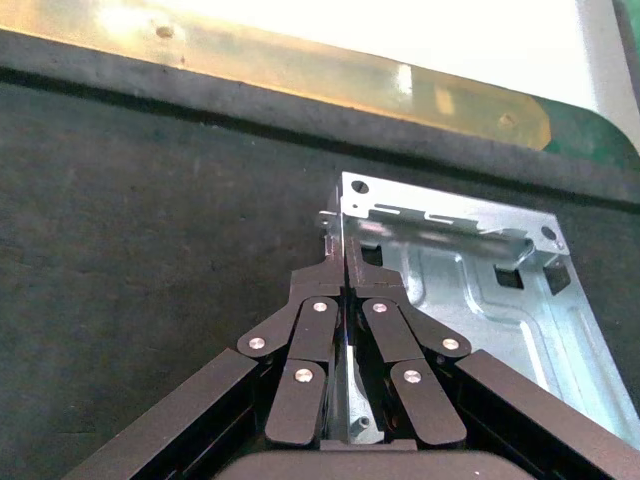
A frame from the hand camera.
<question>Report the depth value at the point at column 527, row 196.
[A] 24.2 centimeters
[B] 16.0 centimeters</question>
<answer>A</answer>
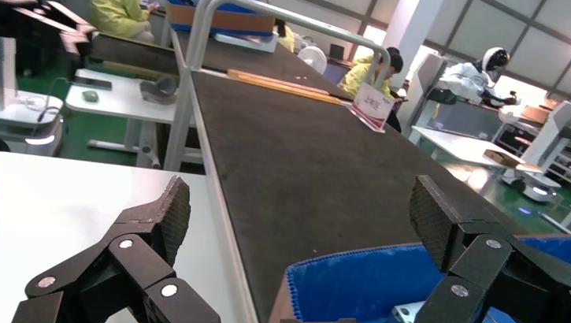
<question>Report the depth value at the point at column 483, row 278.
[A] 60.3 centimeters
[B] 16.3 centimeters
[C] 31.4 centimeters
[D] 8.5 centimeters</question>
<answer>D</answer>
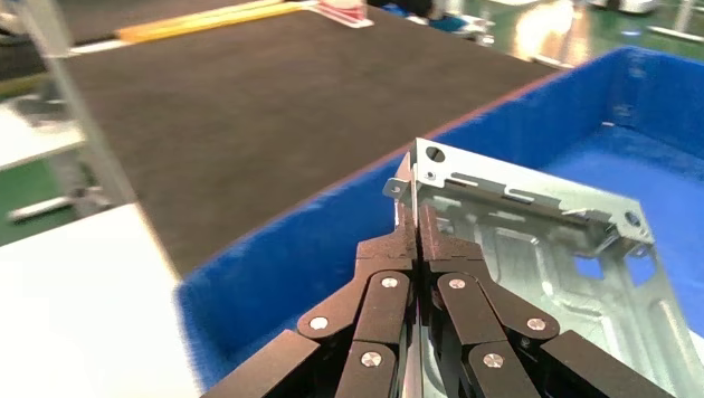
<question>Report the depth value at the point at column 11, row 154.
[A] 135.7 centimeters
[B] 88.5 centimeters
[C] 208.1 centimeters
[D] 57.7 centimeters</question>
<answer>A</answer>
